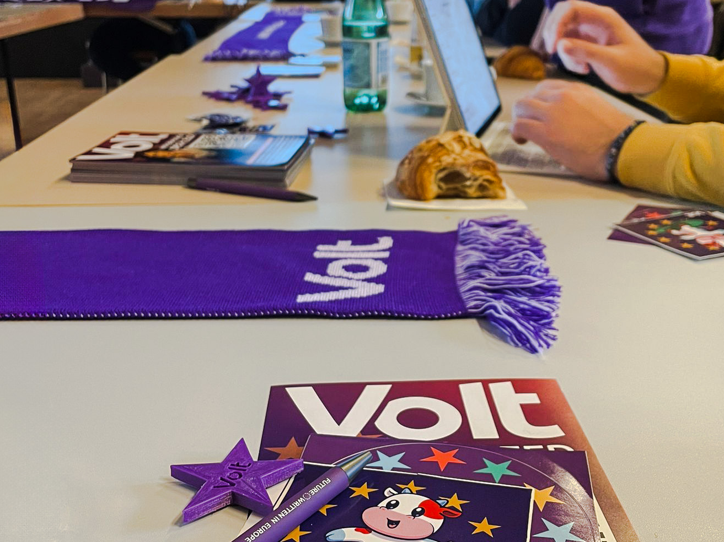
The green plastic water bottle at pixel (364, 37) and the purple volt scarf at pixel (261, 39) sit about 0.912 m from each other.
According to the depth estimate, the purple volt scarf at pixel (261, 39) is 2.294 m from the camera.
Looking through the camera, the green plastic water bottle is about 1.422 m away.
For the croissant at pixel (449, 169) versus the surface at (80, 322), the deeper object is the croissant at pixel (449, 169).
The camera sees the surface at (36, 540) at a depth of 0.636 m.
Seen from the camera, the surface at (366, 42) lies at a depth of 1.413 m.
